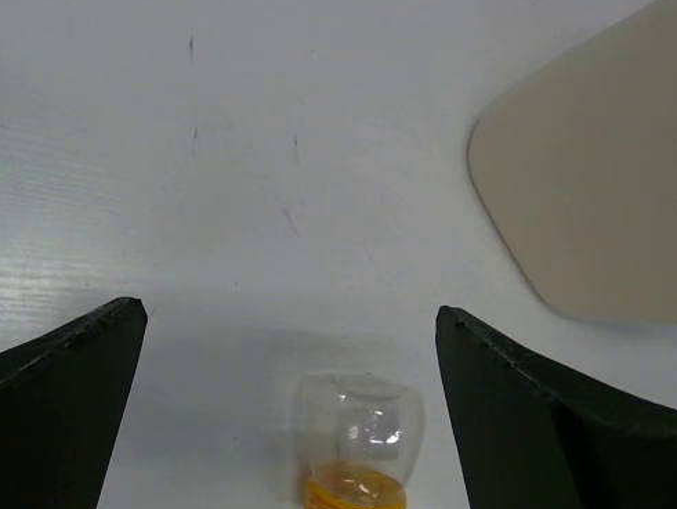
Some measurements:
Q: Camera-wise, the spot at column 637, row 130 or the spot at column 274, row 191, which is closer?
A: The spot at column 637, row 130
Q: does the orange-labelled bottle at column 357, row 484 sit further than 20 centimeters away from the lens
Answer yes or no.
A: Yes
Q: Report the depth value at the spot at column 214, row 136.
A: About 32.3 centimeters
